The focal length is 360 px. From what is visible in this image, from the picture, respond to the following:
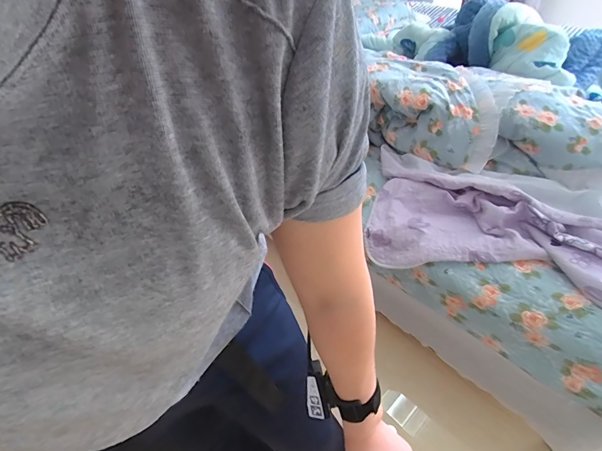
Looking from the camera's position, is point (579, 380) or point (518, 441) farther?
point (518, 441)

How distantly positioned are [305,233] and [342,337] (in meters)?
0.15

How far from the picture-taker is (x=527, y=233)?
2.832 feet

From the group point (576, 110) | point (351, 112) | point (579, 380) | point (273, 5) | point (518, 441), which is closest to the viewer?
point (273, 5)

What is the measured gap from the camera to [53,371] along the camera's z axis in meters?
0.21

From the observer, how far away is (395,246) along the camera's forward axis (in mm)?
983

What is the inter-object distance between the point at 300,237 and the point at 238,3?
0.17 metres

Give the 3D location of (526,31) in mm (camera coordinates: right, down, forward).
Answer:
(737, -632, 1131)

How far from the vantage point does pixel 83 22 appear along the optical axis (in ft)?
0.46

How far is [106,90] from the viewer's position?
15.5cm

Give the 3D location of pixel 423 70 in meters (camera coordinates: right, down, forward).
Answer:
(0.384, -0.486, 1.100)

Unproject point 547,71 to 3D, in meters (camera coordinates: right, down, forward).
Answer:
(0.779, -0.487, 1.091)

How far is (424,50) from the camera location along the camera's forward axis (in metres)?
1.44

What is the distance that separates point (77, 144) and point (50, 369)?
0.13m

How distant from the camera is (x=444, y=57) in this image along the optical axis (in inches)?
51.82

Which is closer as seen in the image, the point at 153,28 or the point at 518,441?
the point at 153,28

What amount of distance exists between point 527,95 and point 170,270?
3.383 ft

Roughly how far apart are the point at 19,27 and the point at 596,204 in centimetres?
107.9

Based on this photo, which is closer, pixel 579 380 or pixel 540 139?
pixel 579 380

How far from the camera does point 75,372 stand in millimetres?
216

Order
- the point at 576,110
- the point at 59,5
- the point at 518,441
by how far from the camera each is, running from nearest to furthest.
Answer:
1. the point at 59,5
2. the point at 576,110
3. the point at 518,441

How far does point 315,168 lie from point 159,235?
93 millimetres

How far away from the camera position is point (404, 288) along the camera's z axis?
103.7 cm
